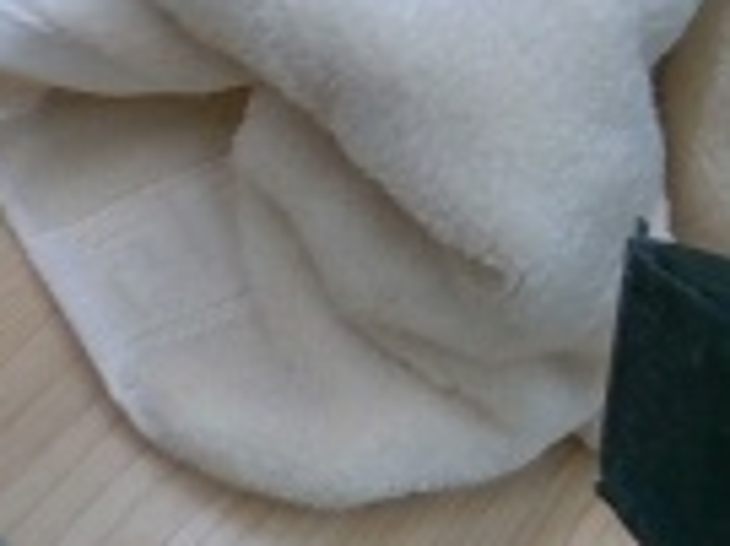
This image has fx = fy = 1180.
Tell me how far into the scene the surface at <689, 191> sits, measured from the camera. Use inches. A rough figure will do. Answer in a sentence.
Measured from the camera, the surface at <689, 191> is 10 in away.
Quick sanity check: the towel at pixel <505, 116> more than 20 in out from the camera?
Nope
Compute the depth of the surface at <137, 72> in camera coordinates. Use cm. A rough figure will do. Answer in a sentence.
Relative to the camera, the surface at <137, 72> sits at a depth of 27 cm.
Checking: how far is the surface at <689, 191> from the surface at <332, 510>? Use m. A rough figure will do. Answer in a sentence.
Between the surface at <689, 191> and the surface at <332, 510>, the distance is 0.10 m.
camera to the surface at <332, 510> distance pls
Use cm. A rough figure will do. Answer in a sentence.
Seen from the camera, the surface at <332, 510> lies at a depth of 26 cm.
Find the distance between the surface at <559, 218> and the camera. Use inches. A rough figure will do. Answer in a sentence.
Looking through the camera, the surface at <559, 218> is about 9 in away.
